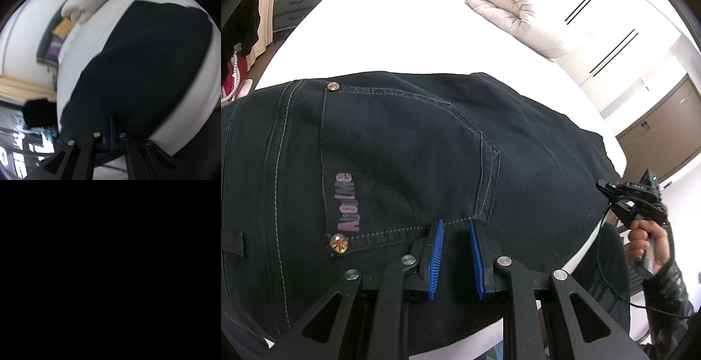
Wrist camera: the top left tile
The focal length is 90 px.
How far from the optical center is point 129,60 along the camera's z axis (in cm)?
12.7

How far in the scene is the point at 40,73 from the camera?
88.79 inches

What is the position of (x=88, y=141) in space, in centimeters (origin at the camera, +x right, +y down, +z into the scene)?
(-2.0, 4.2, 7.4)

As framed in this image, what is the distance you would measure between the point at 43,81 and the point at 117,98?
342.9 cm

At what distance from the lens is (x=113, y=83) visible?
146mm

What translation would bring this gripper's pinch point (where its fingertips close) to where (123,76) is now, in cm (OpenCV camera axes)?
(2.2, -6.8, 0.3)

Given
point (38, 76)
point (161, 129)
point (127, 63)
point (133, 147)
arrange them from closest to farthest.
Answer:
point (133, 147) → point (161, 129) → point (127, 63) → point (38, 76)

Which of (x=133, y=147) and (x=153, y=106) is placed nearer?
(x=133, y=147)

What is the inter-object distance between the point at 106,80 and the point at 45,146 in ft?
8.58

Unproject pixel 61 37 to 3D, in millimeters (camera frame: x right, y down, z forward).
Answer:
(-991, -1226, 1250)

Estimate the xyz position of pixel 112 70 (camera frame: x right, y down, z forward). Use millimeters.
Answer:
(5, -47, 150)

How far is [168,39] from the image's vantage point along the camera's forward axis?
0.267 feet

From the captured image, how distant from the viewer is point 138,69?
4.56 inches

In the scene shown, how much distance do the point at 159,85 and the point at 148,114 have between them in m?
0.04

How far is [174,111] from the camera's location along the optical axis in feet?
0.27

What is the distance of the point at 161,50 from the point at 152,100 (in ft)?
0.23

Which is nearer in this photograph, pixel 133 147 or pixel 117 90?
pixel 133 147

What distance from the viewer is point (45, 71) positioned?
7.645 ft

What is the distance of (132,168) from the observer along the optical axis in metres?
0.04

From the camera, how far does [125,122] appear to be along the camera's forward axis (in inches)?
4.78

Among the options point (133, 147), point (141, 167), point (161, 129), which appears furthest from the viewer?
point (161, 129)

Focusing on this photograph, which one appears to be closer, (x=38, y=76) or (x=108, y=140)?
(x=108, y=140)

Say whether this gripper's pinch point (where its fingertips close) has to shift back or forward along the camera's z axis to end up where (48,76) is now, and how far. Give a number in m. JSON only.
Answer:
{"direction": "forward", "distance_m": 2.361}

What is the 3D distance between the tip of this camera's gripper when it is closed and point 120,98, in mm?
37

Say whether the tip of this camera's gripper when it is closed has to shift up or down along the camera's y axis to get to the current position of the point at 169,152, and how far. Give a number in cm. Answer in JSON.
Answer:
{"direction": "down", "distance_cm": 3.4}

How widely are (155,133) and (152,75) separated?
0.250 ft

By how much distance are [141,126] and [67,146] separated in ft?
0.30
